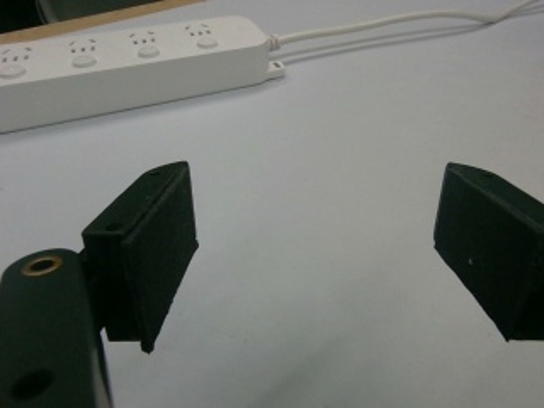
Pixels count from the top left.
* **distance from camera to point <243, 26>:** 297 millimeters.
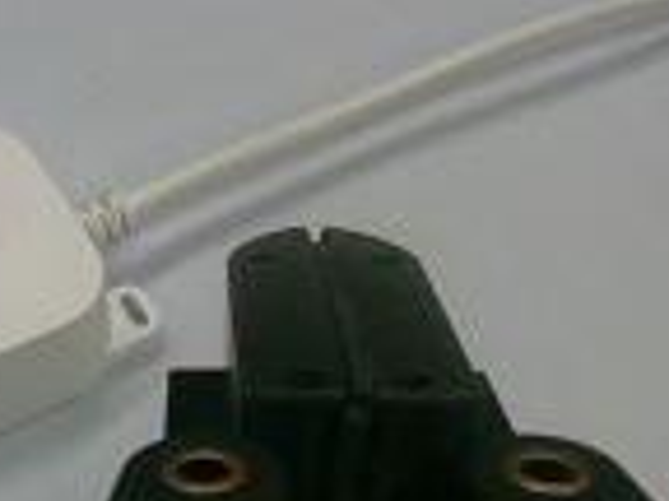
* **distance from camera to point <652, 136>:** 330 millimeters.
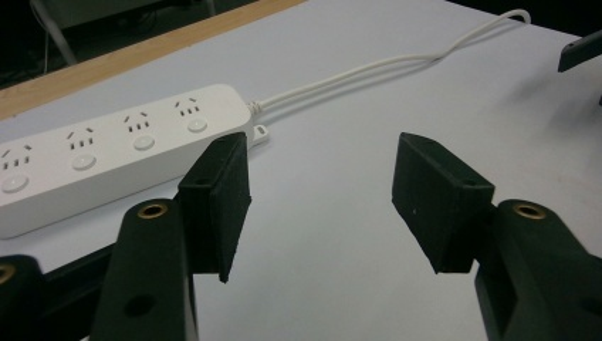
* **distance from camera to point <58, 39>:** 1441 millimeters.
